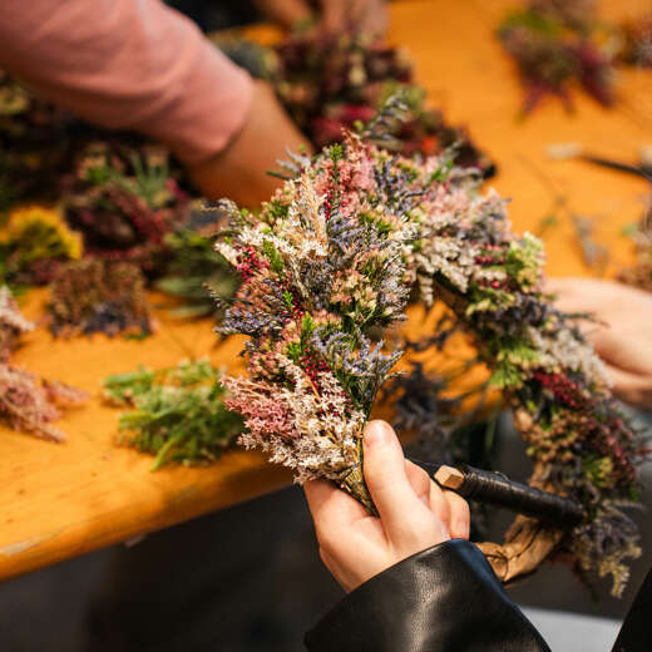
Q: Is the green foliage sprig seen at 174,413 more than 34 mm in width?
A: yep
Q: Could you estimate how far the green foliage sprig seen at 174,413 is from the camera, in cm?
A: 65.1
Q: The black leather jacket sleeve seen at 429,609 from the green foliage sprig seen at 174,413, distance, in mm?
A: 261
